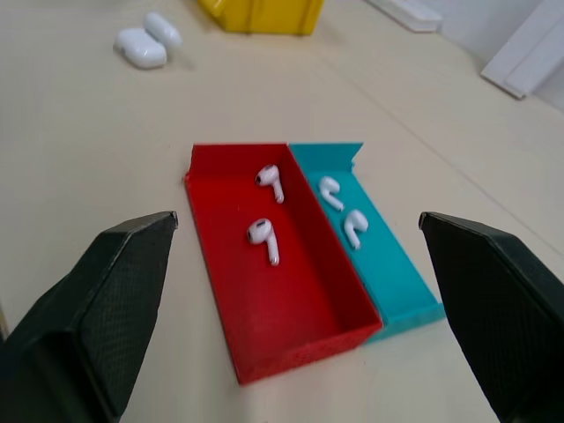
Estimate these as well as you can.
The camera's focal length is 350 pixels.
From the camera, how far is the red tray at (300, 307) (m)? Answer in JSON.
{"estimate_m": 0.215}
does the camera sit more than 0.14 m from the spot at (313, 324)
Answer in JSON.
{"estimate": true}
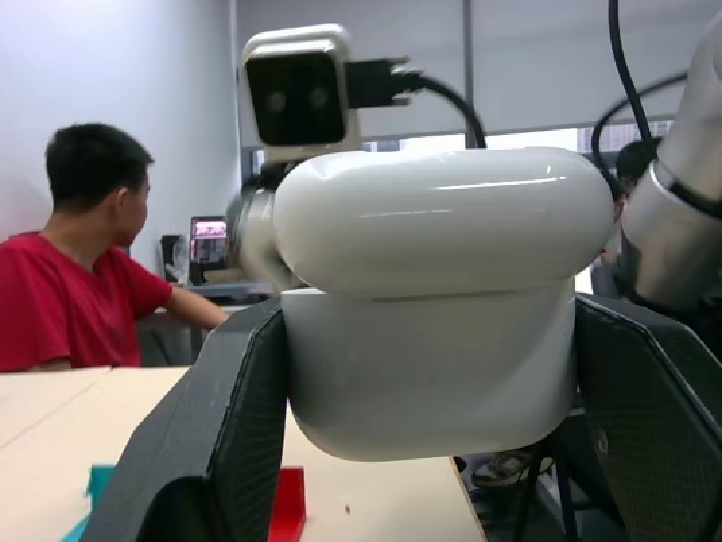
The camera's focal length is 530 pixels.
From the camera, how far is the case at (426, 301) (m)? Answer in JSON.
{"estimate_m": 0.087}
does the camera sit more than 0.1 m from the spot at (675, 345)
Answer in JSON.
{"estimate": false}
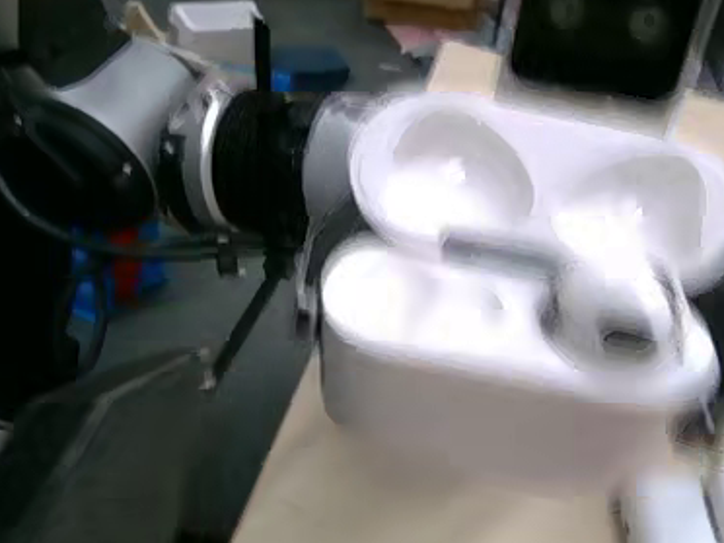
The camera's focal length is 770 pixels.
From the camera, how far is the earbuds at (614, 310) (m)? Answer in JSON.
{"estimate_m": 0.095}
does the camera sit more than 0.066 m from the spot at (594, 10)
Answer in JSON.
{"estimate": true}
